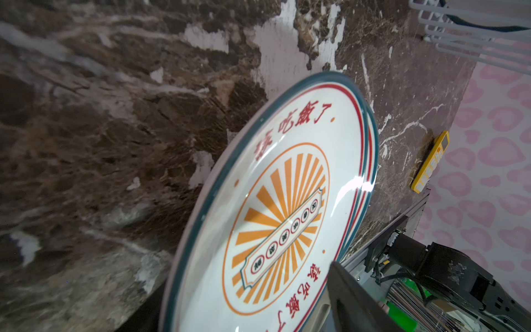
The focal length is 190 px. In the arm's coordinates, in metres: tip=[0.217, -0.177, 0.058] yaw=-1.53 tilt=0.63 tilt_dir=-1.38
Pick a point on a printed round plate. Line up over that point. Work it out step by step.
Printed round plate: pixel (273, 223)
Where the gripper would land: (240, 252)
Gap right in the picture: about 0.029 m
Gap up in the picture: about 0.003 m
Picture right, in the arm's axes = (cos(yaw), sin(yaw)) = (cos(-1.53), sin(-1.53)) = (0.041, -0.999)
Picture up, in the arm's axes = (-sin(yaw), cos(yaw)) = (0.999, 0.041)
Move = gap right * picture right + gap up * picture up = 0.029 * (0.041, -0.999) + 0.003 * (0.999, 0.041) = (0.004, -0.029) m
Target = tip + move = (0.217, -0.177) + (0.004, -0.029) = (0.221, -0.206) m
Length of the move = sqrt(0.004^2 + (-0.029)^2) = 0.029 m
Lined up before the move (within 0.02 m)? 0.029 >= 0.02, so no
